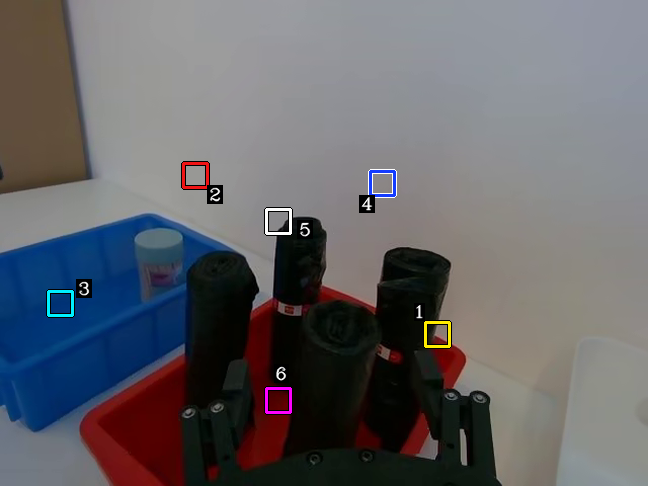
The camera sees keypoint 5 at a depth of 55.3 cm.
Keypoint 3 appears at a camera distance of 43.9 cm.
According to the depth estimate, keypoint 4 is 44.3 cm from the camera.
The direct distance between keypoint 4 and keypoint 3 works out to 38.1 cm.
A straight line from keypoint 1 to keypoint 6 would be 20.7 cm long.
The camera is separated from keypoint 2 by 62.8 cm.
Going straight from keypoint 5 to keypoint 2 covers 17.6 cm.
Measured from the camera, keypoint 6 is 35.7 cm away.
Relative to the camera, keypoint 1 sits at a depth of 46.4 cm.
